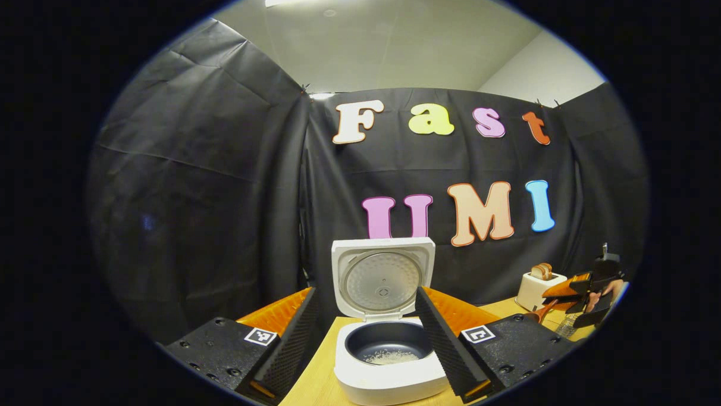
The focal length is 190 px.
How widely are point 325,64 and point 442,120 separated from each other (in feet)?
4.337

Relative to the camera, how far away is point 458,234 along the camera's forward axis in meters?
0.711

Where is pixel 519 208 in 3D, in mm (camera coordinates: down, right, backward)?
(29, 743, -660)

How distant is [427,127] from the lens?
2.705 feet

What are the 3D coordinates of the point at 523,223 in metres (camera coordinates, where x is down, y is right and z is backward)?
(0.109, 0.764, -0.643)

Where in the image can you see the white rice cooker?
(390, 378)

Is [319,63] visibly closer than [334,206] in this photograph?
No

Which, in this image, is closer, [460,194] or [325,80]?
[460,194]

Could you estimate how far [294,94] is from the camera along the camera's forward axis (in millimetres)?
828

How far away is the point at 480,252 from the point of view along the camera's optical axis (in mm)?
690

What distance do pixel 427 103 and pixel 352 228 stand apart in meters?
0.847

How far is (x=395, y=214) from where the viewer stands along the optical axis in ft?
2.677

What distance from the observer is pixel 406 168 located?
82.3cm

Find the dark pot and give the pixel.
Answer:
[390,348]

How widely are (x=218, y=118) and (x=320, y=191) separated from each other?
0.562m

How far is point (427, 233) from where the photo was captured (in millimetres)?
755

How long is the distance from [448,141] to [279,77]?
889 mm

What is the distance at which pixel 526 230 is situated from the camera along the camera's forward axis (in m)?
0.632
